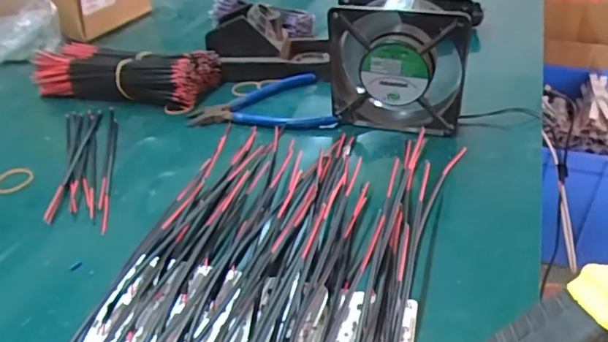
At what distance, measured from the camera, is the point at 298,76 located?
59.4 cm

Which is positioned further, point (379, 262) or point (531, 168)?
point (531, 168)

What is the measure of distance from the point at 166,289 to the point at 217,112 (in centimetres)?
23.8

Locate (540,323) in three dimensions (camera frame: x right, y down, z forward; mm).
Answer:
(77, 50, 169)

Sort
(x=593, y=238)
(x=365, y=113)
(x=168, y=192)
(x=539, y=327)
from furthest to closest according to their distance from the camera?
(x=593, y=238) > (x=365, y=113) > (x=168, y=192) > (x=539, y=327)

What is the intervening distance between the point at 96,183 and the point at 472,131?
0.350 metres

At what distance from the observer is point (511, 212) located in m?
0.397

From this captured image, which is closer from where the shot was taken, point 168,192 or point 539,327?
point 539,327

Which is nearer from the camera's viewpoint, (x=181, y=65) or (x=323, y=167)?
(x=323, y=167)

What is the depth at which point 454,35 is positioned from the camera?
1.410 feet

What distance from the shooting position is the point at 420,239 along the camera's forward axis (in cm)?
37.8

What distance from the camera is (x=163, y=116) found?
55.6cm

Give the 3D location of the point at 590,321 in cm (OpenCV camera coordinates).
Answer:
(8.5, 4.5, 15.4)

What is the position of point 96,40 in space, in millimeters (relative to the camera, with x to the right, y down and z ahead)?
(-303, -191, 759)

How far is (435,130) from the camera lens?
49.3 cm

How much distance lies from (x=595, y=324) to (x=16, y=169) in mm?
489

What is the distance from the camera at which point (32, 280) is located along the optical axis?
14.24 inches

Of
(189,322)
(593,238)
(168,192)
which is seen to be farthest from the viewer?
(593,238)

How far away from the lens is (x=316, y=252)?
1.138ft

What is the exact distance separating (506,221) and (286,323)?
18.7 cm

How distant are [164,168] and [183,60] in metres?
0.147

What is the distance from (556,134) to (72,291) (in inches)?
56.48

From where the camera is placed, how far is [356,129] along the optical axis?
1.682 ft
